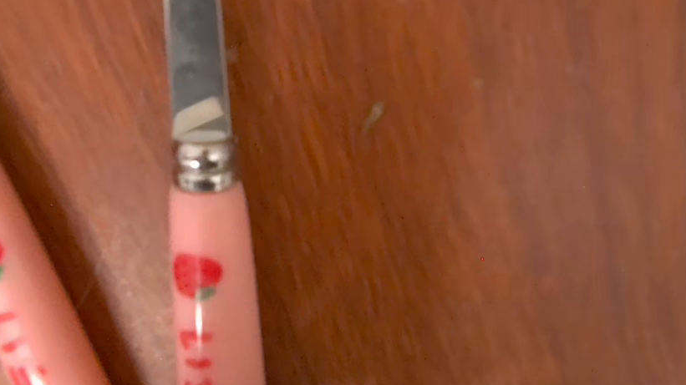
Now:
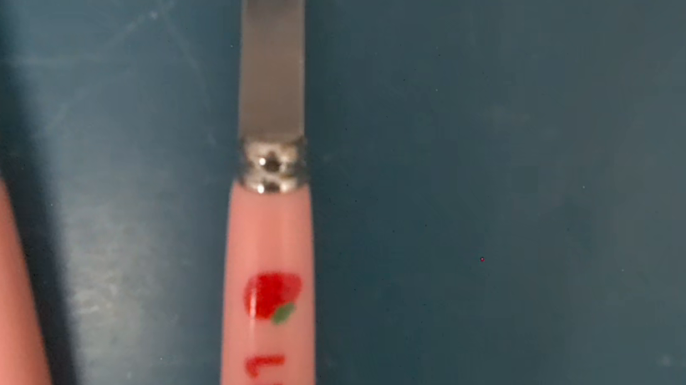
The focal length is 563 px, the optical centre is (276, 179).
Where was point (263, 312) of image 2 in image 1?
moved
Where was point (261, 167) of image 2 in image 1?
moved
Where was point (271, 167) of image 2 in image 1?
moved
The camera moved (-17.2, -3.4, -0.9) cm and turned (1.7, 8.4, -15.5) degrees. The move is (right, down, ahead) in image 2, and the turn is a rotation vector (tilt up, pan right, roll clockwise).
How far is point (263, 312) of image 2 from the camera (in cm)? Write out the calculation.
In image 1: it moved, so can't triangulate
Estimated depth ≈ 7.4 cm
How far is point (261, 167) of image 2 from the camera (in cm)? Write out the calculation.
In image 1: it moved, so can't triangulate
Estimated depth ≈ 7.3 cm
